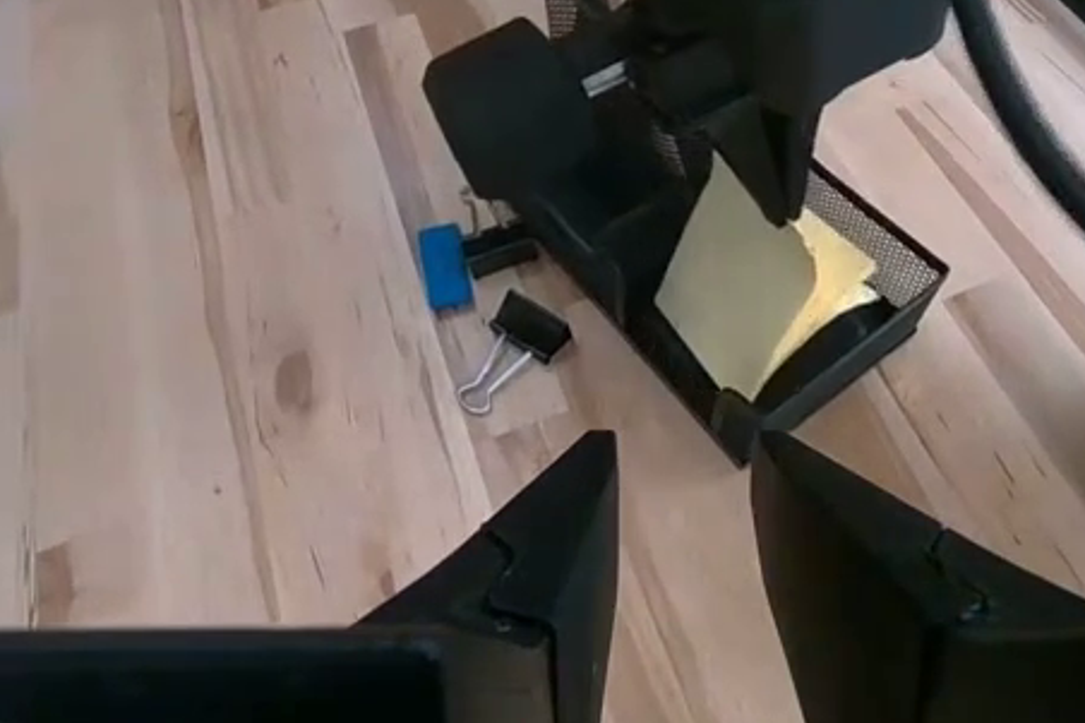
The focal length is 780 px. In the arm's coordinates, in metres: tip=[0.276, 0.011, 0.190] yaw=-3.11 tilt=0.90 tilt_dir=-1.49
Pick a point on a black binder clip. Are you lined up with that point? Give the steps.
Black binder clip: at (529, 327)
Going straight down, the gripper lands at: (685, 665)
Offset right in the image ≈ -0.063 m
Offset up in the image ≈ 0.136 m
Image right, in the arm's axes = (cos(yaw), sin(yaw)) = (cos(-3.11), sin(-3.11)) = (-1.000, -0.032)
Image up, in the arm's axes = (-sin(yaw), cos(yaw)) = (0.032, -1.000)
Move = offset right × image right + offset up × image up = -0.063 × (-1.000, -0.032) + 0.136 × (0.032, -1.000) = (0.067, -0.134) m
Goal = tip + move = (0.276, 0.011) + (0.067, -0.134) = (0.343, -0.123) m
Distance to move = √(0.067² + (-0.134)²) = 0.150 m
Lined up (within 0.02 m)? 0.150 ≥ 0.02, so no
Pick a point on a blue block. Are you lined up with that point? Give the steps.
Blue block: at (445, 267)
Going straight down, the gripper lands at: (685, 665)
Offset right in the image ≈ -0.105 m
Offset up in the image ≈ 0.171 m
Image right, in the arm's axes = (cos(yaw), sin(yaw)) = (cos(-3.11), sin(-3.11)) = (-1.000, -0.032)
Image up, in the arm's axes = (-sin(yaw), cos(yaw)) = (0.032, -1.000)
Move = offset right × image right + offset up × image up = -0.105 × (-1.000, -0.032) + 0.171 × (0.032, -1.000) = (0.110, -0.168) m
Goal = tip + move = (0.276, 0.011) + (0.110, -0.168) = (0.386, -0.157) m
Distance to move = √(0.110² + (-0.168)²) = 0.201 m
Lined up (within 0.02 m)? 0.201 ≥ 0.02, so no
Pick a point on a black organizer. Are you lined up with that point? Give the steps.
Black organizer: at (642, 183)
Going straight down, the gripper lands at: (685, 665)
Offset right in the image ≈ -0.012 m
Offset up in the image ≈ 0.201 m
Image right, in the arm's axes = (cos(yaw), sin(yaw)) = (cos(-3.11), sin(-3.11)) = (-1.000, -0.032)
Image up, in the arm's axes = (-sin(yaw), cos(yaw)) = (0.032, -1.000)
Move = offset right × image right + offset up × image up = -0.012 × (-1.000, -0.032) + 0.201 × (0.032, -1.000) = (0.018, -0.201) m
Goal = tip + move = (0.276, 0.011) + (0.018, -0.201) = (0.294, -0.190) m
Distance to move = √(0.018² + (-0.201)²) = 0.202 m
Lined up (within 0.02 m)? 0.202 ≥ 0.02, so no
